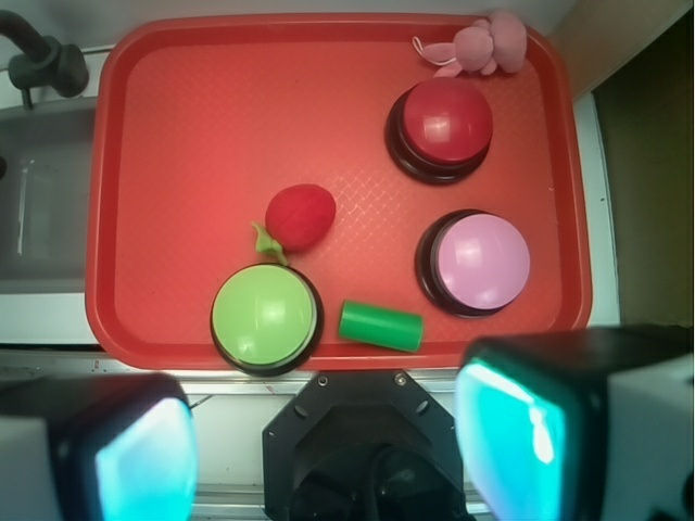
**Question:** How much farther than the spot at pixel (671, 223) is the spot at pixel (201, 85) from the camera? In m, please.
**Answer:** approximately 0.061 m

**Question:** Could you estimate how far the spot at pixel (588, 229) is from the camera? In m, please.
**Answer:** approximately 0.284 m

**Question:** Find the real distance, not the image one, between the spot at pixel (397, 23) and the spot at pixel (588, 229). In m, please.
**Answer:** approximately 0.240 m

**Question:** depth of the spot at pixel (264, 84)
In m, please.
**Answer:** approximately 0.310 m

